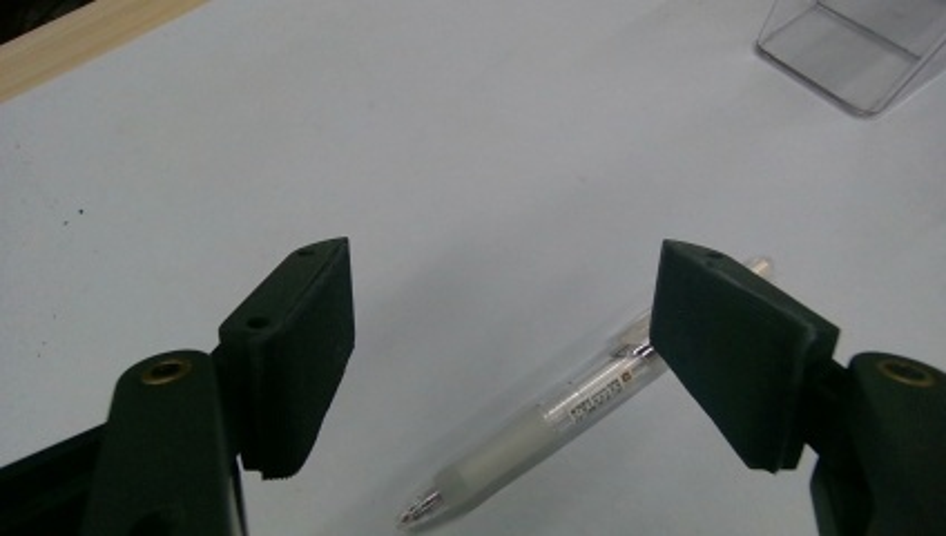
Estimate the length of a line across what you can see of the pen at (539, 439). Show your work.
True size ~ 1.6 cm
Opposite edges: (519, 414), (551, 454)
Size in pixels = sqrt((551 - 519)**2 + (454 - 414)**2) = 51 px
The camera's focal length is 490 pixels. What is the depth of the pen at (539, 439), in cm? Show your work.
Depth = focal length * true size / size in pixels = 490 * 1.6 / 51 = 15.4 cm
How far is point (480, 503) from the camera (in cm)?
15.4
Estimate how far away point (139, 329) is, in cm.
19.2
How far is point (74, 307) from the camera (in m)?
0.20
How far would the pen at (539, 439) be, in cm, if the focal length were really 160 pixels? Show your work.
Depth = focal length * true size / size in pixels = 160 * 1.6 / 51 = 5.0 cm
